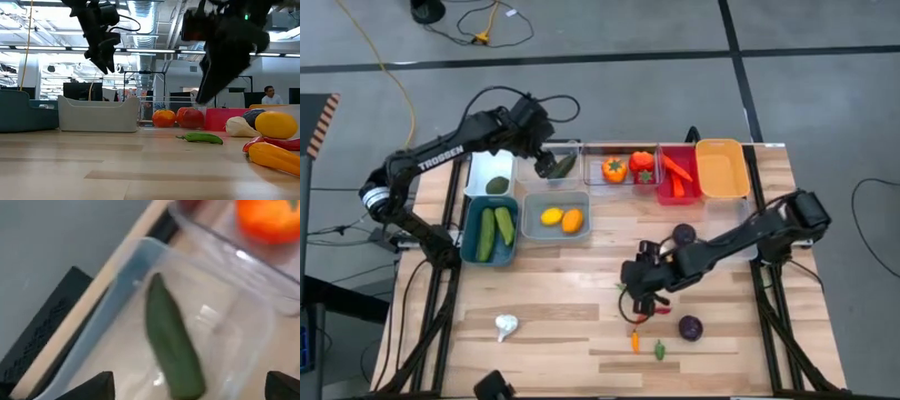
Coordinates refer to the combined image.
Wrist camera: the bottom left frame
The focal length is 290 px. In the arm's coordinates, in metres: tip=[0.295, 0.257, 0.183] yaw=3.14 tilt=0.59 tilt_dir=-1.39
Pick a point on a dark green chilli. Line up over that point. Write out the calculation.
Dark green chilli: pixel (174, 351)
Going straight down, the gripper lands at: (195, 396)
Gap right in the image ≈ -0.019 m
Gap up in the image ≈ 0.041 m
Image right, in the arm's axes = (cos(yaw), sin(yaw)) = (cos(3.14), sin(3.14)) = (-1.000, 0.002)
Image up, in the arm's axes = (-sin(yaw), cos(yaw)) = (-0.002, -1.000)
Move = gap right * image right + gap up * image up = -0.019 * (-1.000, 0.002) + 0.041 * (-0.002, -1.000) = (0.019, -0.041) m
Goal = tip + move = (0.295, 0.257) + (0.019, -0.041) = (0.314, 0.216) m
Length of the move = sqrt(0.019^2 + (-0.041)^2) = 0.045 m
Lined up to begin with (within 0.02 m)? 0.045 >= 0.02, so no
